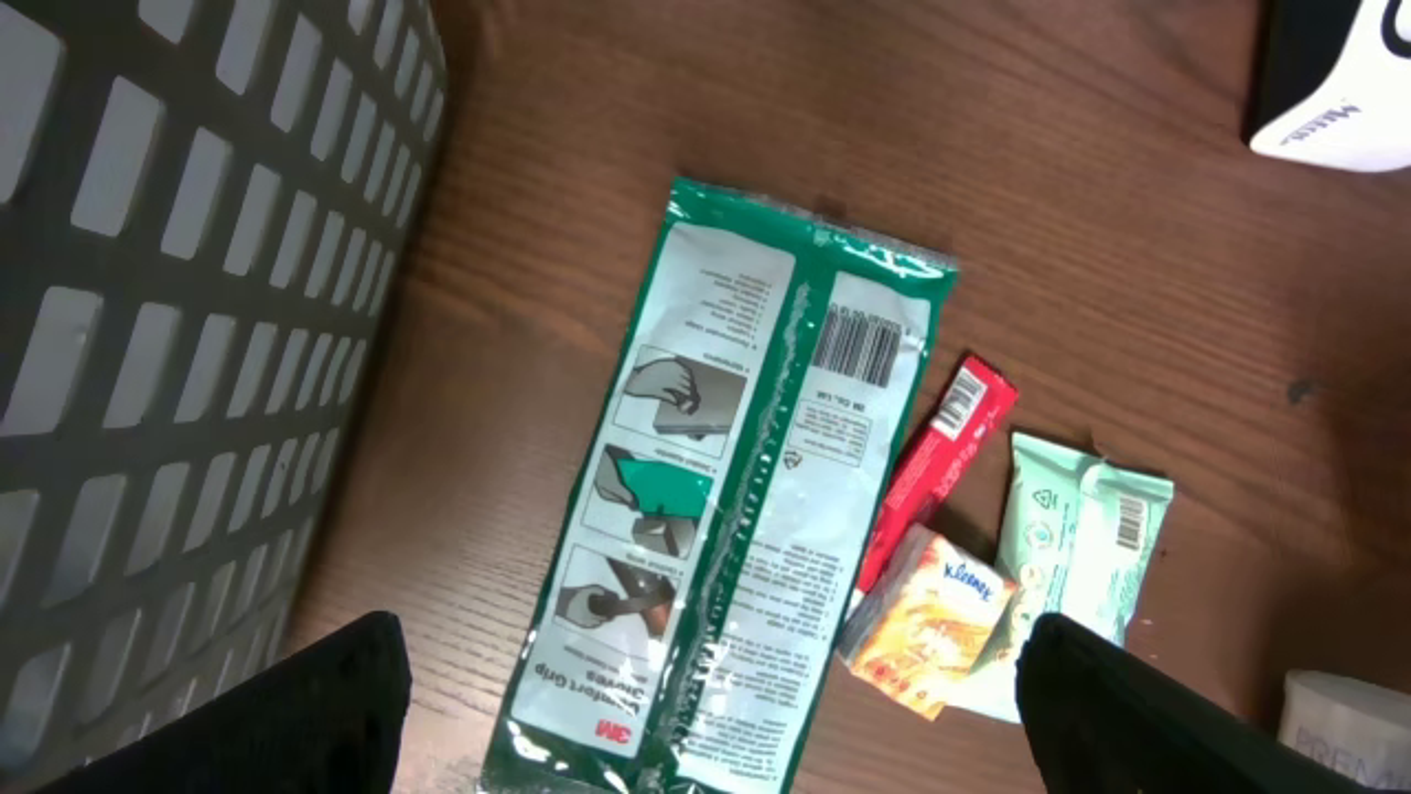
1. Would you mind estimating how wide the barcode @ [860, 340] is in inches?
roughly 1.4 inches
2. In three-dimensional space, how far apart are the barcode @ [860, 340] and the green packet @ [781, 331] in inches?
roughly 1.4 inches
